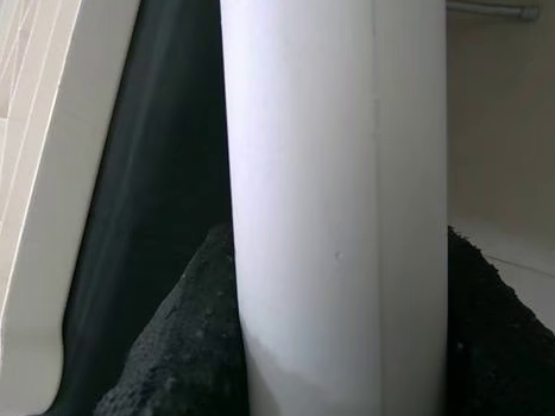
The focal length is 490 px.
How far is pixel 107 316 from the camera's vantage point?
0.777 ft

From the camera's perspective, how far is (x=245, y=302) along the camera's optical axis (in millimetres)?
64

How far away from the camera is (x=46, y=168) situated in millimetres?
241

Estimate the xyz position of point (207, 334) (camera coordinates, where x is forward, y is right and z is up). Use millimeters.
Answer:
(62, -9, -16)

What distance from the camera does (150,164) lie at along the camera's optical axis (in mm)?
231

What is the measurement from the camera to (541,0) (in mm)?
840

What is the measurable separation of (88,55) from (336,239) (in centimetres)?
22.7

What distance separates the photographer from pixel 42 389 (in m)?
0.242

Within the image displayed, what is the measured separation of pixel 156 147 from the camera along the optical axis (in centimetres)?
23.1

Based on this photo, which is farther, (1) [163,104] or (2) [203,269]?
(1) [163,104]

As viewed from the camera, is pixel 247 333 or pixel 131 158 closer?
pixel 247 333

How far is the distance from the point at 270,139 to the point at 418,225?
0.021m

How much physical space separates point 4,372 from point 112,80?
15.3 cm

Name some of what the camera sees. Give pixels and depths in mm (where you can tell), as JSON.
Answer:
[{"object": "leg", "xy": [334, 206], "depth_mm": 58}, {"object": "tabletop", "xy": [26, 147]}]

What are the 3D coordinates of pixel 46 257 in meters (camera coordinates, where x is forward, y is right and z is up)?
(0.244, -0.115, -0.025)

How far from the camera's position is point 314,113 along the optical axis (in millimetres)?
58
